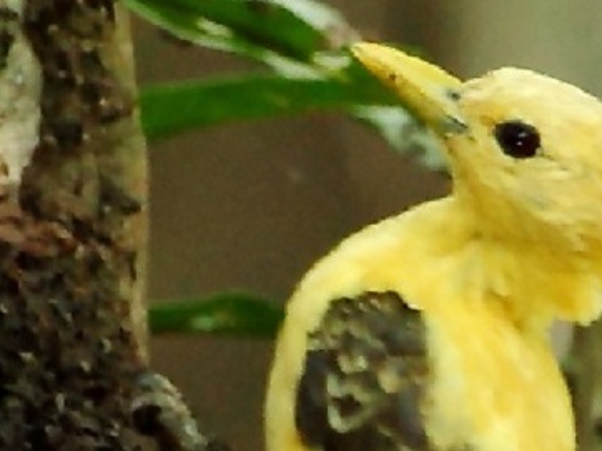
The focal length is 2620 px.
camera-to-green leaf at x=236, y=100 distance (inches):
26.8
